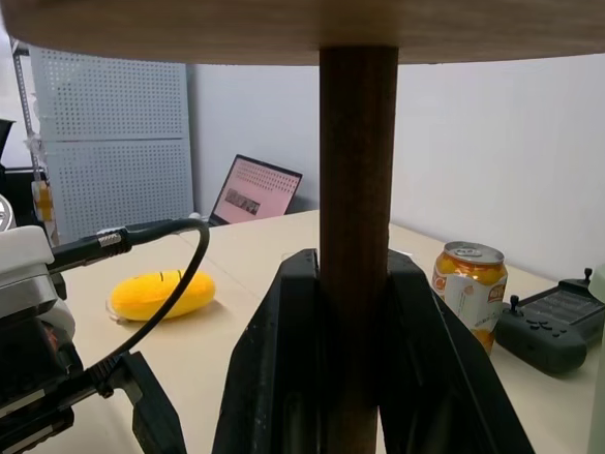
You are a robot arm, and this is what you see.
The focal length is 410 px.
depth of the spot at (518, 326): 16 inches
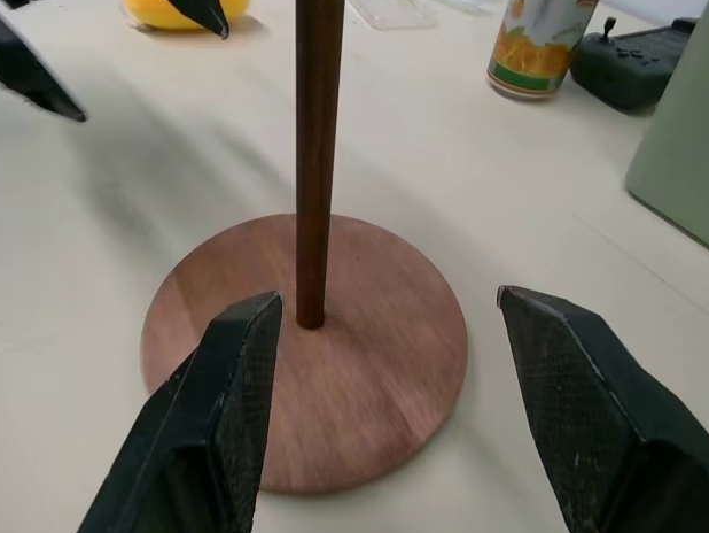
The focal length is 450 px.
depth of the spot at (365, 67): 16 inches
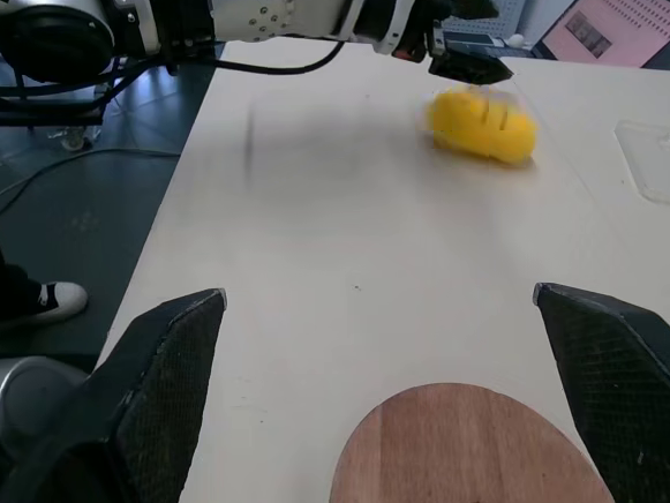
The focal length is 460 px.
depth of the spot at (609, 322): 3 inches
